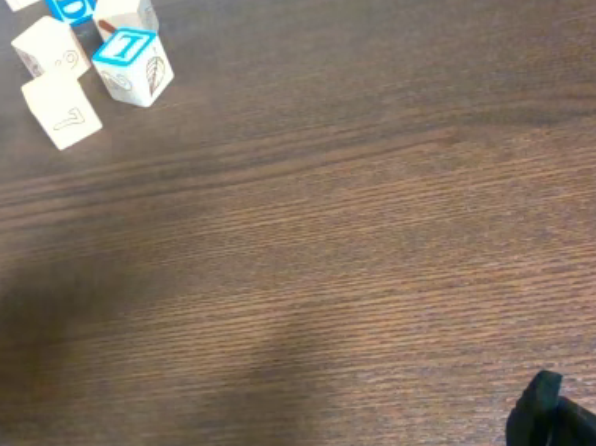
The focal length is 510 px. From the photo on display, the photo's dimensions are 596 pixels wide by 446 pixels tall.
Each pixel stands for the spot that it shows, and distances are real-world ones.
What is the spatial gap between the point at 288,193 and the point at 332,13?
140 millimetres

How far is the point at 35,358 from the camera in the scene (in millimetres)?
212

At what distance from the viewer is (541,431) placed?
3.54 inches

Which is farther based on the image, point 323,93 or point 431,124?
point 323,93

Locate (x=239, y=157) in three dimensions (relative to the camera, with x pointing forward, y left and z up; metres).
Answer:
(0.265, 0.031, 0.034)

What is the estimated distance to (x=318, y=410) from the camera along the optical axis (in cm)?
18.9

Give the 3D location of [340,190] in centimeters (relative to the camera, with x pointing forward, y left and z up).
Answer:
(24.5, -1.9, 1.5)

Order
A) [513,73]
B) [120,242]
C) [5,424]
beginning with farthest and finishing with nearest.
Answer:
[513,73] → [120,242] → [5,424]

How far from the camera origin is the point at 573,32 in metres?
0.285

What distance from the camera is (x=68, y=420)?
0.194 m

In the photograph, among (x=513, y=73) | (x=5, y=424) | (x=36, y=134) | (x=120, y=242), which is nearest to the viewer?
(x=5, y=424)

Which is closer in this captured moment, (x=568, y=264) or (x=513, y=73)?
(x=568, y=264)

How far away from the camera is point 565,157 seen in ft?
0.789

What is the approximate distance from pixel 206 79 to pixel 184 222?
0.104 meters

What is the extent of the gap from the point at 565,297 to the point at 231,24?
247mm

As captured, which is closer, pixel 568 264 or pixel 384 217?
pixel 568 264

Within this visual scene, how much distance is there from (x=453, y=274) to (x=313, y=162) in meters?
0.085

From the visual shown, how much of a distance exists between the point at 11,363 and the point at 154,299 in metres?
0.071

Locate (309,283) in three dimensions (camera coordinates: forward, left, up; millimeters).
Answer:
(219, -4, -26)

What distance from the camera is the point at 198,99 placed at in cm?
29.5

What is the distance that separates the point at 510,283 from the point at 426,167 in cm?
6.5

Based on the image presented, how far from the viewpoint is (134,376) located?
0.203 metres

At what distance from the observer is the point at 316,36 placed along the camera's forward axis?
12.30 inches
